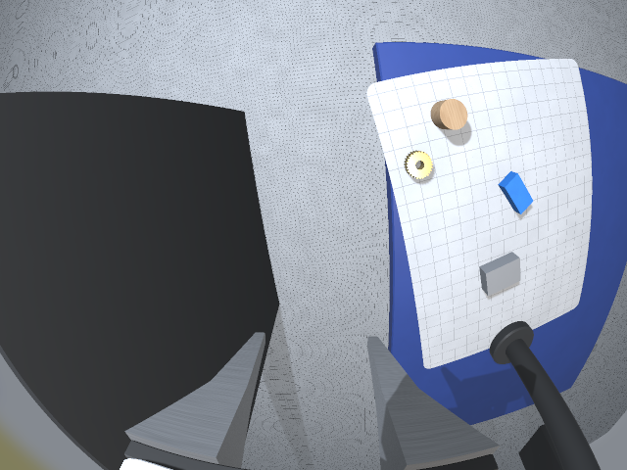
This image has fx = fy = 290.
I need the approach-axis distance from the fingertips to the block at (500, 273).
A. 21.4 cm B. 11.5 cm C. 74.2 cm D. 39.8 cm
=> A
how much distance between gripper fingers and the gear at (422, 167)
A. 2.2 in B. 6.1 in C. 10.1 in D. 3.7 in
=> C
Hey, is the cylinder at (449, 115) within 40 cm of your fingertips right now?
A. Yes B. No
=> A
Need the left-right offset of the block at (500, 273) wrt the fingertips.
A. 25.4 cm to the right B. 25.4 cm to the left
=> A
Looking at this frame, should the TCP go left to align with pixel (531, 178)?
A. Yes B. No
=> B
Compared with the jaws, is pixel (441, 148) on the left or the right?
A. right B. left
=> A
